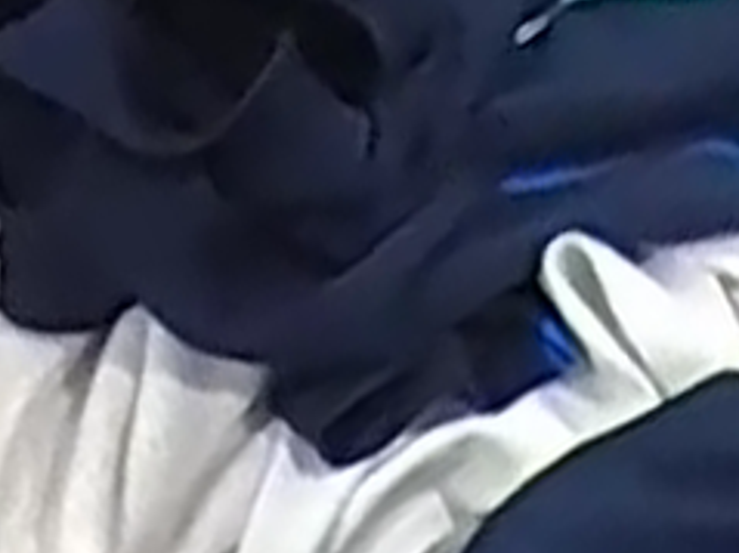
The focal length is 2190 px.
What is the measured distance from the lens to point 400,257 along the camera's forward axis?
2.627 ft

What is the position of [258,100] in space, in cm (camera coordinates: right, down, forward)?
(-3.7, -5.9, 73.4)

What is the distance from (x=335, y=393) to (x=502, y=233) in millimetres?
90

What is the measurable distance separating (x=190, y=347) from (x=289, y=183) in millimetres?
72

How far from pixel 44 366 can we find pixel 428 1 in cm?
20.0

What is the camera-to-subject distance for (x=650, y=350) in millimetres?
797

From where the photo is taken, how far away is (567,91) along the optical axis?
863 millimetres

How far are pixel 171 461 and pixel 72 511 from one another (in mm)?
39

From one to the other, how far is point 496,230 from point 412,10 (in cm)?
8.9

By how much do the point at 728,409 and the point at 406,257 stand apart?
13.5cm

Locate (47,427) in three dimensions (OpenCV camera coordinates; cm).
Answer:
(-11.7, 5.5, 79.5)

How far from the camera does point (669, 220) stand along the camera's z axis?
852mm

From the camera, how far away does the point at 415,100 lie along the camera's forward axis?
0.820 m

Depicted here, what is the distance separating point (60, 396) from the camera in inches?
31.57

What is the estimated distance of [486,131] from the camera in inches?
32.94

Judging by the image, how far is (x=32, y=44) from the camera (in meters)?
0.753

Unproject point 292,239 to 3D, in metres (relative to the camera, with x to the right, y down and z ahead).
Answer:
(-0.028, -0.013, 0.781)

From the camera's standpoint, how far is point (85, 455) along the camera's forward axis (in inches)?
30.93
